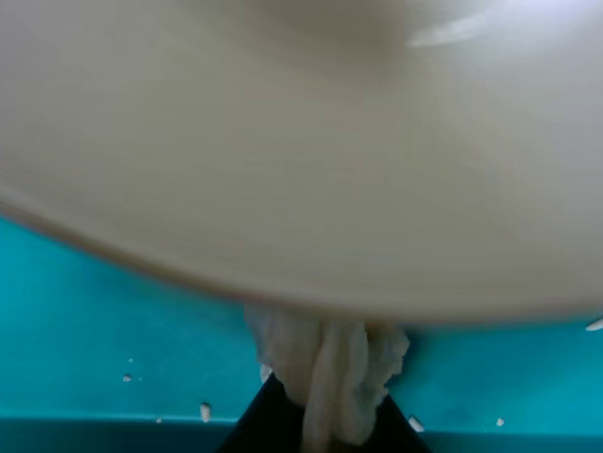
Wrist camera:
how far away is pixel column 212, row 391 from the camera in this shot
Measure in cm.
10.4 centimeters

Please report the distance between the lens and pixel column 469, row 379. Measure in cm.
10.3 centimeters

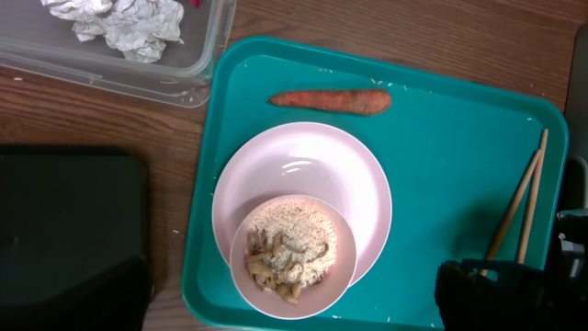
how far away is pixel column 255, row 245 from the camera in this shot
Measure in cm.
30.5 centimeters

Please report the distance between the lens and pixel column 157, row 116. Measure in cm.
30.0 centimeters

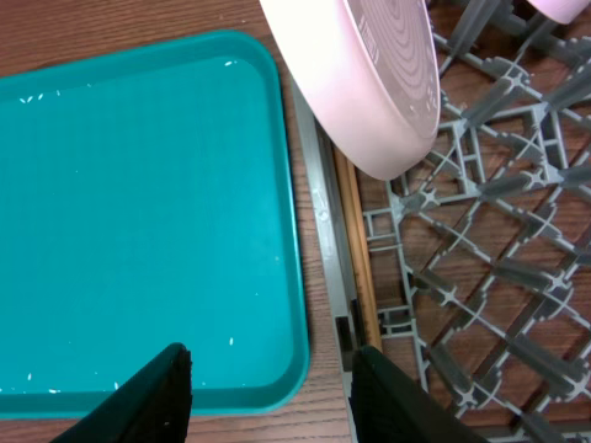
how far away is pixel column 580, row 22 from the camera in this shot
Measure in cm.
28.4 centimeters

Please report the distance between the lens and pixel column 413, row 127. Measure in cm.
17.7 centimeters

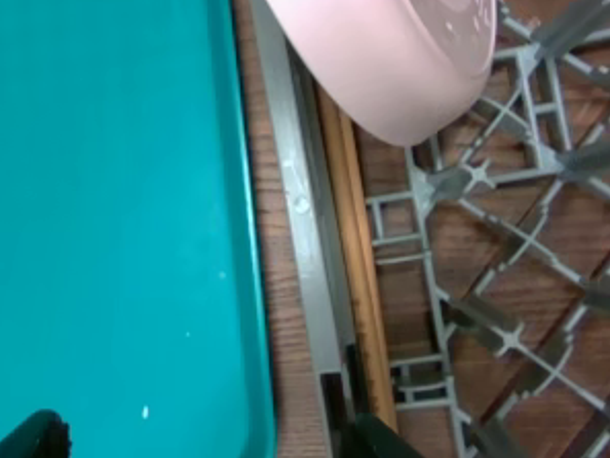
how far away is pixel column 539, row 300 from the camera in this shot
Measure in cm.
31.0 centimeters

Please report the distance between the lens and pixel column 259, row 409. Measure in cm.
31.1 centimeters

